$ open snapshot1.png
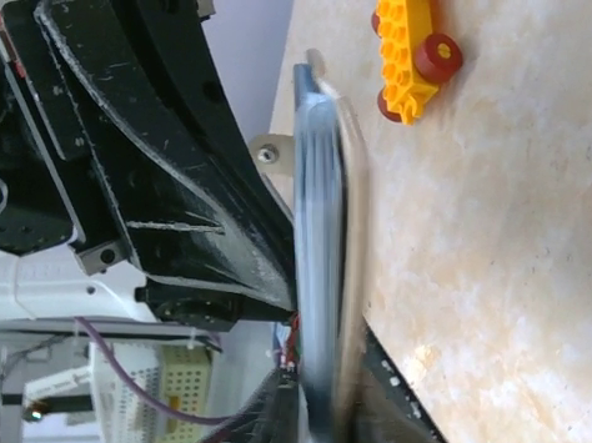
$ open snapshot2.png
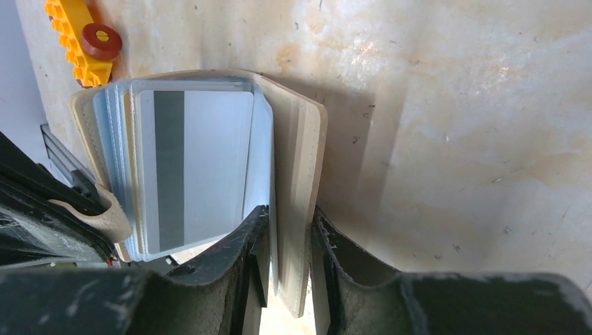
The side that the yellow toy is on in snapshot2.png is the left.
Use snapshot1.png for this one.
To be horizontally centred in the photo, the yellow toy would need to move left.
